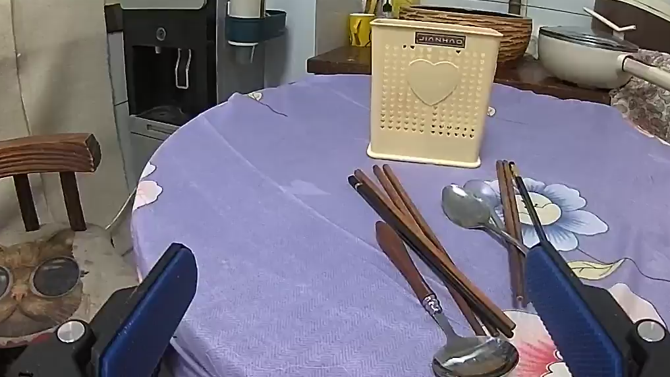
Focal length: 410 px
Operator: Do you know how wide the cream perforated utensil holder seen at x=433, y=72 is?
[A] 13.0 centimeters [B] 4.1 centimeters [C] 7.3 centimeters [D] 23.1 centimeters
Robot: A
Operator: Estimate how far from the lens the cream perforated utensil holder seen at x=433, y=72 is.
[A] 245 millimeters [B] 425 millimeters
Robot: B
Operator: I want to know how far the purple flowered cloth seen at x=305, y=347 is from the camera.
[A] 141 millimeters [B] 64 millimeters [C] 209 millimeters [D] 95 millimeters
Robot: C
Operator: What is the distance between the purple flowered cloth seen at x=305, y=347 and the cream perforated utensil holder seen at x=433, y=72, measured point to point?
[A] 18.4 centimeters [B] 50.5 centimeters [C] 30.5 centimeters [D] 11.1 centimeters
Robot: C
